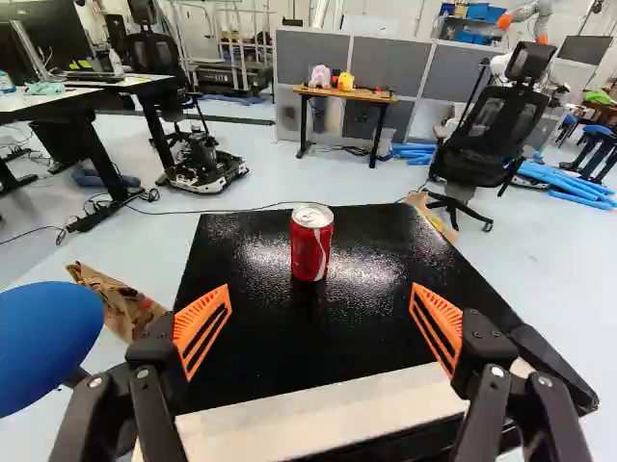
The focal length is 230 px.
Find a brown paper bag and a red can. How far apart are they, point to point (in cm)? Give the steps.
Brown paper bag: pixel (120, 303), depth ≈ 89.1 cm
Red can: pixel (310, 243), depth ≈ 29.6 cm
Offset in the image plane ≈ 80.5 cm
Depth offset = 89.1 − 29.6 = 59.5 cm
Total distance = √(offset in the image plane² + depth offset²) = √(80.5² + 59.5²) = 100.1 cm
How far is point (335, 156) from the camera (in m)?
2.881
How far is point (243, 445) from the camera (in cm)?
19.9
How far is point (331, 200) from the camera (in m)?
2.061
